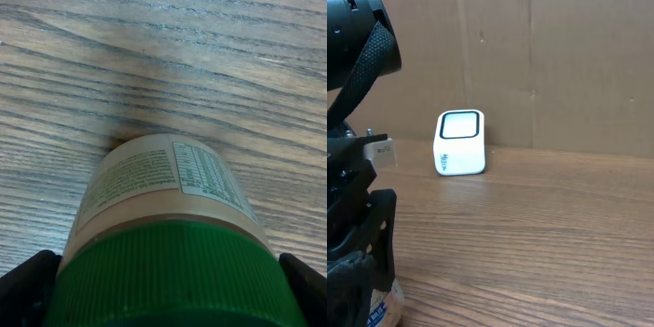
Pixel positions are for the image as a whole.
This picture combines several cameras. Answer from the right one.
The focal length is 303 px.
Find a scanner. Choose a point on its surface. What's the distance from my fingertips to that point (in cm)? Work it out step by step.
Where the fingertips would meet: pixel (529, 269), depth ≈ 9.5 cm
Scanner: pixel (460, 143), depth ≈ 53.4 cm
Forward = object depth − fingertip depth = 53.4 − 9.5 = 43.9 cm
Right of the fingertips ≈ -12.3 cm
Down from the fingertips ≈ -6.1 cm
Total distance = √(forward² + right² + down²) = √(43.9² + (-12.3)² + (-6.1)²) = 46.0 cm
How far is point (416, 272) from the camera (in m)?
0.342
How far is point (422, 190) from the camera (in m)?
0.506
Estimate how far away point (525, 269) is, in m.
0.343
